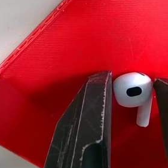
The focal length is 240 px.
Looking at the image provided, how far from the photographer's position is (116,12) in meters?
0.091

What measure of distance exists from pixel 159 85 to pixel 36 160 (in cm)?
5.4

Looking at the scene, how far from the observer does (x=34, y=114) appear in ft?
0.337

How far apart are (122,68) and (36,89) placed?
3.8cm

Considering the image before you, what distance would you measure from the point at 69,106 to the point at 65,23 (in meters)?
0.035

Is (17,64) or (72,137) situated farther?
(17,64)

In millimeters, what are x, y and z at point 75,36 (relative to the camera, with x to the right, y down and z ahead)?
(-3, -19, 95)

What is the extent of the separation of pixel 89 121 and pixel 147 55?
0.163 feet

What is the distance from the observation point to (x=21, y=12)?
0.298ft

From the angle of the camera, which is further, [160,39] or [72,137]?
[160,39]

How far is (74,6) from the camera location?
0.090 m

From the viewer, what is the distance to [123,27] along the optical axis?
9.4 centimetres

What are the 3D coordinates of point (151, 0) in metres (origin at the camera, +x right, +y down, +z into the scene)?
(0.027, -0.033, 0.090)

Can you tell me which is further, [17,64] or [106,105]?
[17,64]

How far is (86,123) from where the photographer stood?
0.217 feet

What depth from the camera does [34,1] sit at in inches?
3.51

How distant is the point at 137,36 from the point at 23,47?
46 mm

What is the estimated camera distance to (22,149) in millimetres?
88

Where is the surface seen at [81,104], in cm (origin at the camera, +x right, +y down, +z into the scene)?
(-0.1, 0.6, 7.3)

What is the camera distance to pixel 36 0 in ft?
0.292
